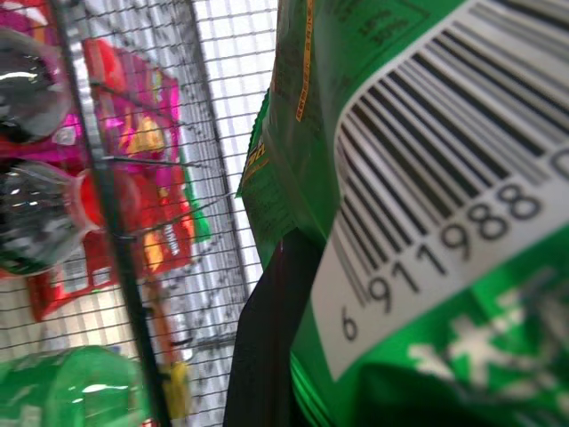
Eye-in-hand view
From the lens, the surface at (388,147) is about 5 cm away.
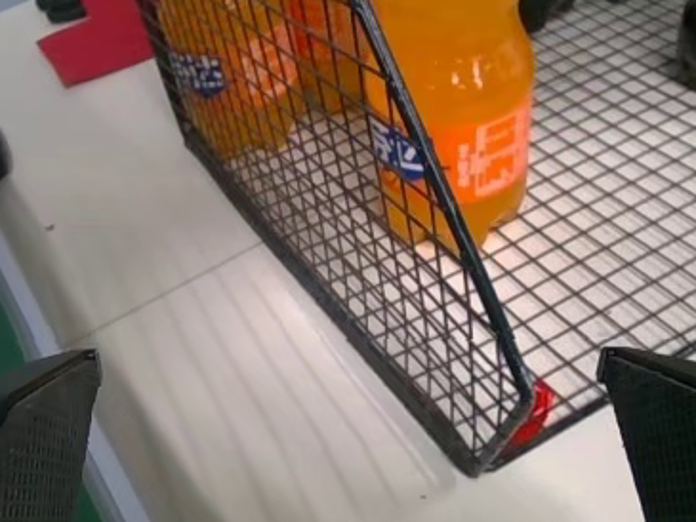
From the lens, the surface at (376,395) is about 27 cm away.
